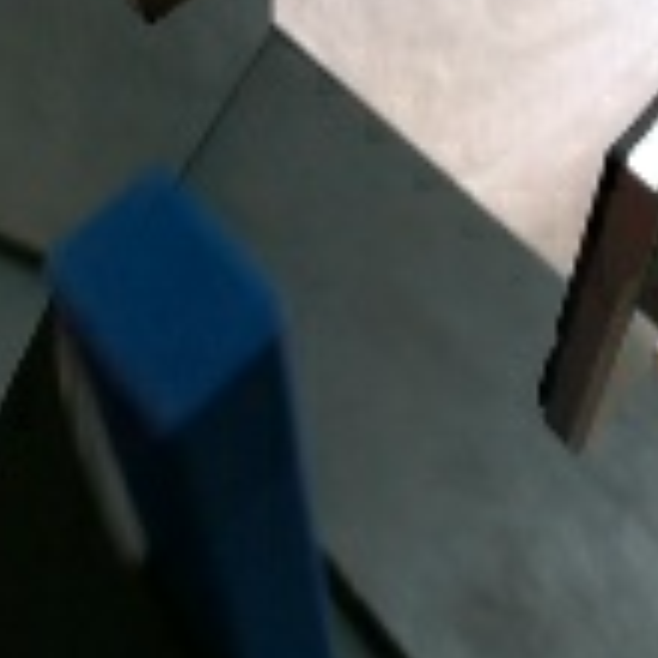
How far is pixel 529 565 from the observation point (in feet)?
1.356

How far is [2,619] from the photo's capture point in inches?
7.46

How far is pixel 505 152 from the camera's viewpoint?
2.217ft

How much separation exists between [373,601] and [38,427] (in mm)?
232

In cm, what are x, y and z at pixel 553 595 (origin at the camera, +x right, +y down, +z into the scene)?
(9.6, 8.6, 40.5)

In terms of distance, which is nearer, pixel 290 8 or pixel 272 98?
pixel 272 98

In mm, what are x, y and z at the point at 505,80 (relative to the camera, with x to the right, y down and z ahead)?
(128, -135, 686)

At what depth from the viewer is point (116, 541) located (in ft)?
0.580

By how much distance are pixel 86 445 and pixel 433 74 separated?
57.0 cm

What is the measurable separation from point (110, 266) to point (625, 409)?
1.254ft

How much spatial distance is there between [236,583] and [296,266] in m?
0.373

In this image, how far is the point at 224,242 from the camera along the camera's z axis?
13.0 centimetres

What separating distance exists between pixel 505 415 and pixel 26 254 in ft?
0.790

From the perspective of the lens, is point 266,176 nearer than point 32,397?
No

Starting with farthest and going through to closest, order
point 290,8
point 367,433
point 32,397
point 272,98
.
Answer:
point 290,8 > point 272,98 > point 367,433 > point 32,397

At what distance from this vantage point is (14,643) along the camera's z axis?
0.613 ft

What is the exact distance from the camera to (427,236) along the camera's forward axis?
531 millimetres

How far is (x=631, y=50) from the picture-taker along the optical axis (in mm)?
647

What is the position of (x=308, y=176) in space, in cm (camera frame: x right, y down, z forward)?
(-1.3, -6.8, 55.6)

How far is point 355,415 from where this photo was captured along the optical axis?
1.497 feet

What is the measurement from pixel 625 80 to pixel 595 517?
29.9 cm

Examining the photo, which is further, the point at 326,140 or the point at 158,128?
the point at 326,140

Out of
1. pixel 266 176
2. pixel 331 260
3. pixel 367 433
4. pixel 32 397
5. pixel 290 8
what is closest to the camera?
pixel 32 397
